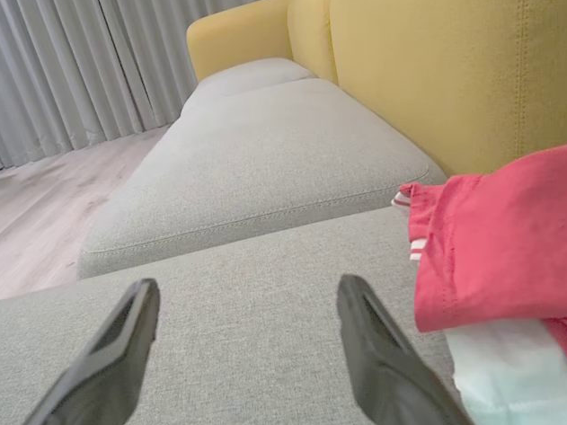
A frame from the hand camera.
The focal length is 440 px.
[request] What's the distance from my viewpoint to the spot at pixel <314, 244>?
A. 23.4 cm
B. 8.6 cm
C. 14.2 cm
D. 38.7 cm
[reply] D. 38.7 cm
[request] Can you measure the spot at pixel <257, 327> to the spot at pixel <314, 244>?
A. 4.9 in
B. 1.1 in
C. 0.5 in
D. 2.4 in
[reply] A. 4.9 in
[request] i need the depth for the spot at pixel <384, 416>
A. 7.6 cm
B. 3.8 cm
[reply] A. 7.6 cm
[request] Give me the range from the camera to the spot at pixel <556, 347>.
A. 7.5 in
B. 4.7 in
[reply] A. 7.5 in
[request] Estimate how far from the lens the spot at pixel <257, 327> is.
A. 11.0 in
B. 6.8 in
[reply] A. 11.0 in
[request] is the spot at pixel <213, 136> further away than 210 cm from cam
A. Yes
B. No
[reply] B. No
